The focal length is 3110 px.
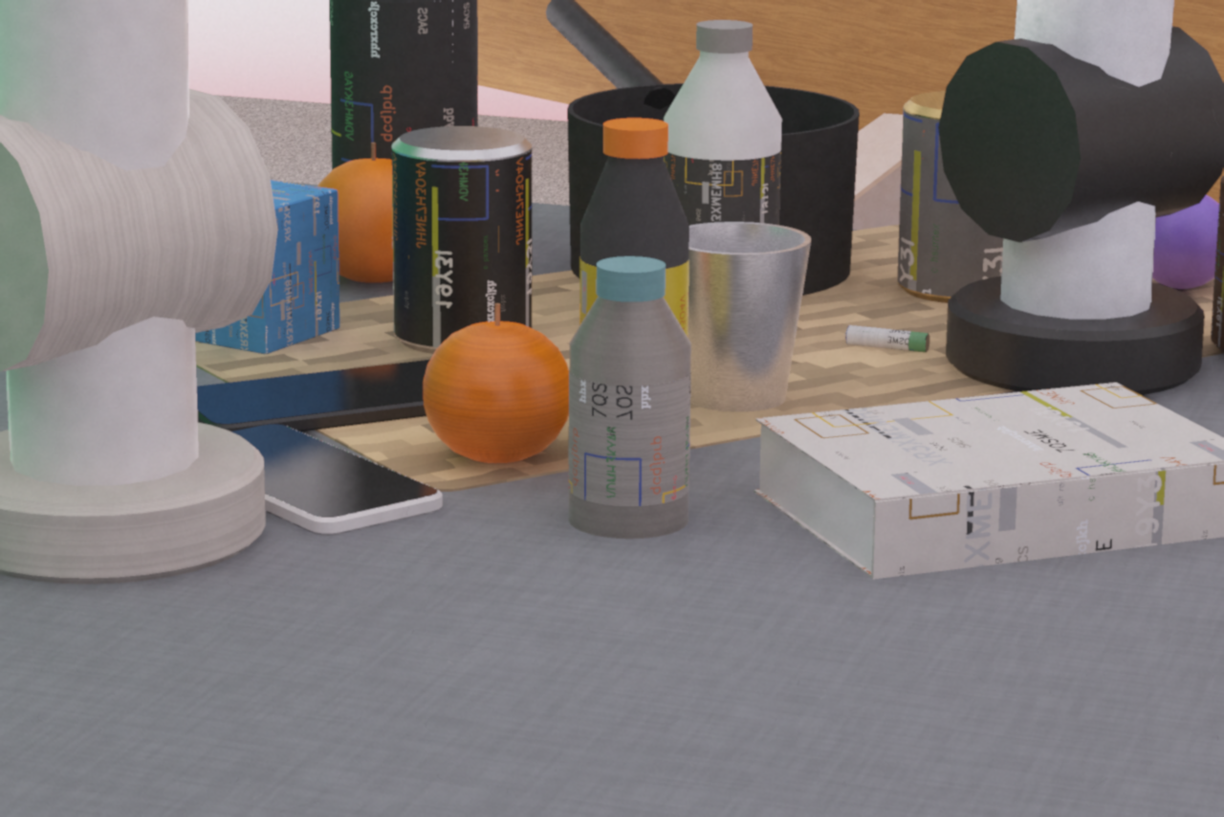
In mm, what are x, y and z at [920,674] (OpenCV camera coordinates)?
(119, 103, 1203)

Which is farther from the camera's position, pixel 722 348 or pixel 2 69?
pixel 722 348

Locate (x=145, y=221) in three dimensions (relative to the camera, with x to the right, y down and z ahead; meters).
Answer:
(-0.191, -0.077, 1.276)

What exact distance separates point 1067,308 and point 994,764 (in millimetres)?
511

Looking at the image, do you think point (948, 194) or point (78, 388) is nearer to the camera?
point (78, 388)

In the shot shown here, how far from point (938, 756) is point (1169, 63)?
1.861 feet

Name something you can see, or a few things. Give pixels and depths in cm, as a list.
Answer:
- phone [333,484]: 140.2 cm
- ball [1187,246]: 176.4 cm

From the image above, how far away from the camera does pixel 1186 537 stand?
1360mm

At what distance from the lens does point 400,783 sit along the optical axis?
3.597ft

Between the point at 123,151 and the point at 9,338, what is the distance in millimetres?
90

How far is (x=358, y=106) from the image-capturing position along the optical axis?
182.8 centimetres

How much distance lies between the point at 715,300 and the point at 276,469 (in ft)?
0.79

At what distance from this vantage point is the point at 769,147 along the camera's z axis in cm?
165.8

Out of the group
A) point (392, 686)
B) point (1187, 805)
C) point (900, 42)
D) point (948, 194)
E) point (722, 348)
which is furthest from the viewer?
point (900, 42)

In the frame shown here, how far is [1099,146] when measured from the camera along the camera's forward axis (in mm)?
1536

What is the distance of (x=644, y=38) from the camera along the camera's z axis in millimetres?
6568

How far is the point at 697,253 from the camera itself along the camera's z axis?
1.52 metres

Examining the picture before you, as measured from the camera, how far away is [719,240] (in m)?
1.58
